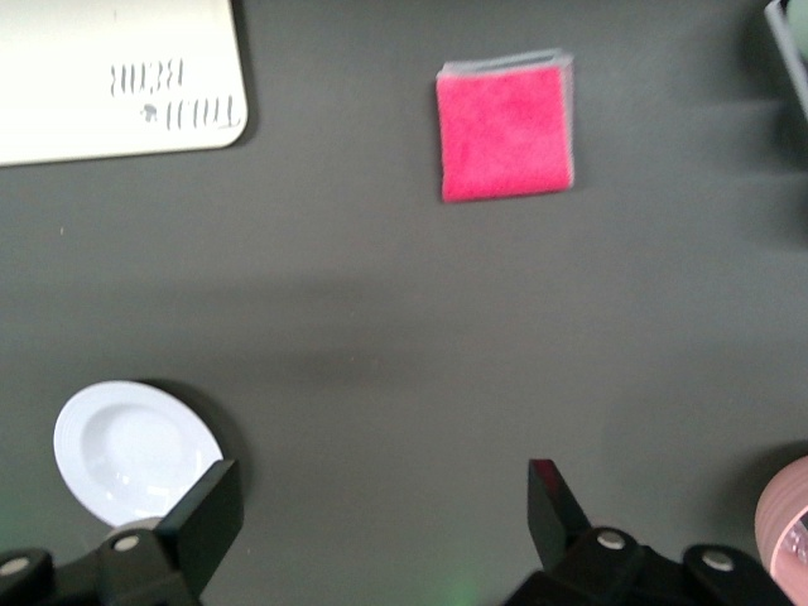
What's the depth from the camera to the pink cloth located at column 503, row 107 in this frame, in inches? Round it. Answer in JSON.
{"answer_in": 17}

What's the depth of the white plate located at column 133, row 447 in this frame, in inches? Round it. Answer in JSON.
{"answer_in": 24}

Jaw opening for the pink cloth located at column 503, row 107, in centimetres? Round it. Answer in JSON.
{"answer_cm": 12}

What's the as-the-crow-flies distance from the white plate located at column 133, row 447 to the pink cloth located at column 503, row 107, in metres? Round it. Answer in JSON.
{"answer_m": 0.58}

